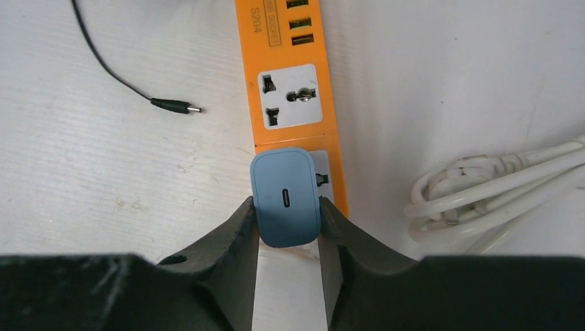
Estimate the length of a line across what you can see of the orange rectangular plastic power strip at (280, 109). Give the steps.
True size ≈ 4.7 cm
Edge pixels: (250, 114), (333, 102)
Size in the image = √((333 − 250)² + (114 − 102)²) = 84 px
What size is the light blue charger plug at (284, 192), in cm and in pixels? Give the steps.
True size ≈ 4.2 cm
Edge pixels: (279, 149), (292, 246)
Size in the image = √((292 − 279)² + (246 − 149)²) = 98 px
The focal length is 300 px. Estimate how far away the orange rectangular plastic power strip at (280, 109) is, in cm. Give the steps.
Distance = focal length × true size / size in the image = 300 × 4.7 / 84 = 16.8 cm
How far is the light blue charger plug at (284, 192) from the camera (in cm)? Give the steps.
Distance = focal length × true size / size in the image = 300 × 4.2 / 98 = 12.9 cm
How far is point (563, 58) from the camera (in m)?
0.183
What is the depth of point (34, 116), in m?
0.216
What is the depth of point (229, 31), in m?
0.203
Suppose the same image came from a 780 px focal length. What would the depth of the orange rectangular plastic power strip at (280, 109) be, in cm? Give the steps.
Distance = focal length × true size / size in the image = 780 × 4.7 / 84 = 43.6 cm
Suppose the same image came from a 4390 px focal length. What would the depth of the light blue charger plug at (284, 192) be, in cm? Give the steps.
Distance = focal length × true size / size in the image = 4390 × 4.2 / 98 = 188.1 cm
